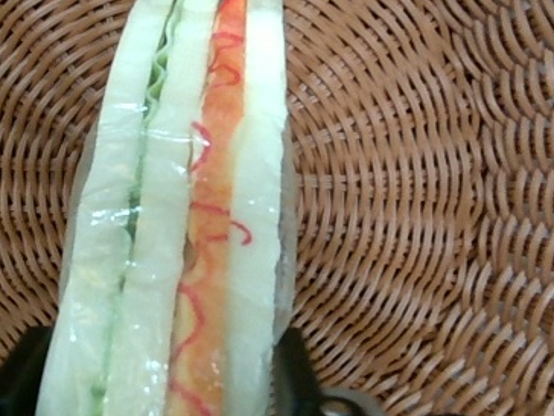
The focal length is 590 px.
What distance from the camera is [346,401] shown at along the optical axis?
12.1 cm

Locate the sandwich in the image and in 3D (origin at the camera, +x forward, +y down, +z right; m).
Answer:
[177, 249], at (0.136, 0.009, -0.023)

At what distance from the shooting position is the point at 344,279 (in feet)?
0.760

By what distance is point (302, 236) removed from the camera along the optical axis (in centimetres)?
22.7

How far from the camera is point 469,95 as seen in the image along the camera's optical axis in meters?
0.220

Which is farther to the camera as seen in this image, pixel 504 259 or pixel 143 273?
pixel 504 259

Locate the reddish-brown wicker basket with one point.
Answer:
[451,96]

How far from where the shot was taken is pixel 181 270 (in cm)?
13.4

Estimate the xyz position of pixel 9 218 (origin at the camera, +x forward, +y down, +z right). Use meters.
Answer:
(0.217, 0.004, -0.102)

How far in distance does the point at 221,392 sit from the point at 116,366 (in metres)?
0.023

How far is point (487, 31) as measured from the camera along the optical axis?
0.658ft

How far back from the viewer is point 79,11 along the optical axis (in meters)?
0.199

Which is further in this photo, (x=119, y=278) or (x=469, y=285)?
(x=469, y=285)

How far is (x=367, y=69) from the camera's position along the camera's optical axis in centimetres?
21.2

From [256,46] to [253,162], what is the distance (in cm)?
3.7

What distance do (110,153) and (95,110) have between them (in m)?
0.070

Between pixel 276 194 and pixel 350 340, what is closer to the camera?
pixel 276 194

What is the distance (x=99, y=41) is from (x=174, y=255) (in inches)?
4.14

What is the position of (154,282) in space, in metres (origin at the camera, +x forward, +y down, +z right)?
(0.131, 0.017, -0.028)
